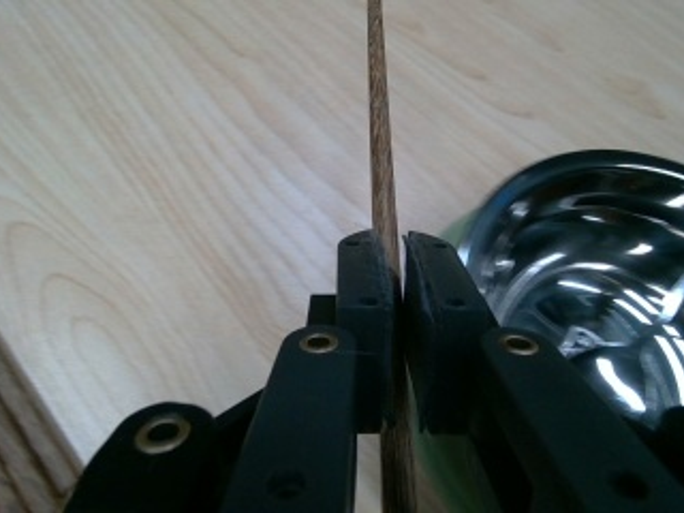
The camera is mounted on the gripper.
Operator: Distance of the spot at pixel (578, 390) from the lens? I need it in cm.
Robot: Around 6.0 cm.
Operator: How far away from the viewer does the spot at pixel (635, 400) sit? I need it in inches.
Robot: Estimated at 6.2 in.
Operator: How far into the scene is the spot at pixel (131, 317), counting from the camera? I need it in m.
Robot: The depth is 0.172 m.
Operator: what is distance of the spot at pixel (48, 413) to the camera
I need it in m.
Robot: Looks like 0.155 m.
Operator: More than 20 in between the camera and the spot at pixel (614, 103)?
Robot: no
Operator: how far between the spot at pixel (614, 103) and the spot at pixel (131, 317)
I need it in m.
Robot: It comes to 0.261 m.
